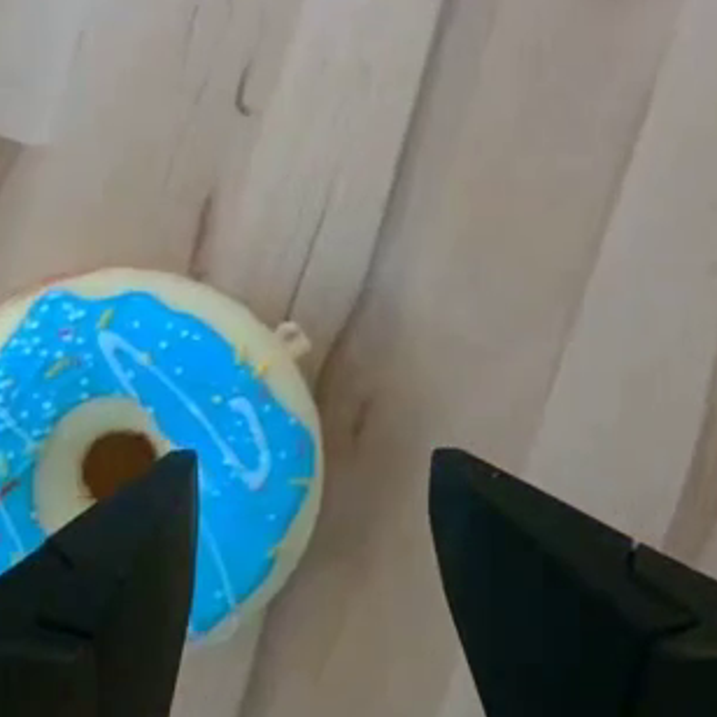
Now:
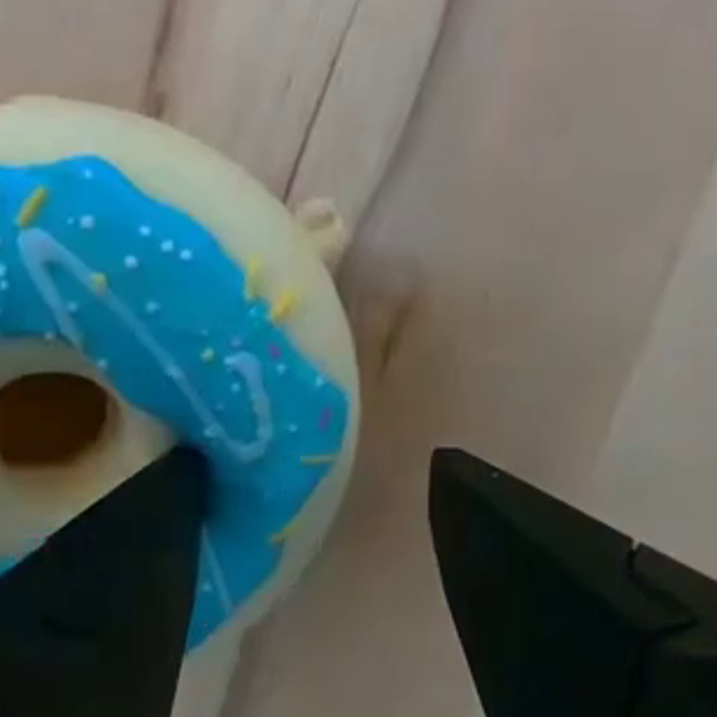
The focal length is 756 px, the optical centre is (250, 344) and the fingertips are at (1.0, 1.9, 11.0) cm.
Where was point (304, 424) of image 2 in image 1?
[289, 451]
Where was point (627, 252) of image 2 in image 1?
[521, 363]
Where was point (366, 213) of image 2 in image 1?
[337, 341]
